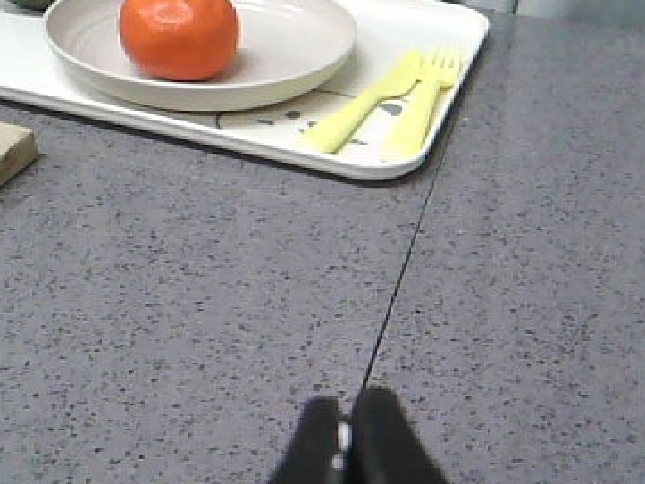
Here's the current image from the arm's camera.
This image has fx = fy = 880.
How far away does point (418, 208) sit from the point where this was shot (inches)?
roughly 18.2in

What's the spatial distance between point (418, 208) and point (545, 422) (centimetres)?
roughly 15.3cm

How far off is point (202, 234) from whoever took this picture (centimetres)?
roughly 42.8cm

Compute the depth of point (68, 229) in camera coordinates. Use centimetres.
roughly 42.6cm

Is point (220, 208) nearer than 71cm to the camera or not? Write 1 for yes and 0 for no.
1

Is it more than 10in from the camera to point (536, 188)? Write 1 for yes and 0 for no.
1

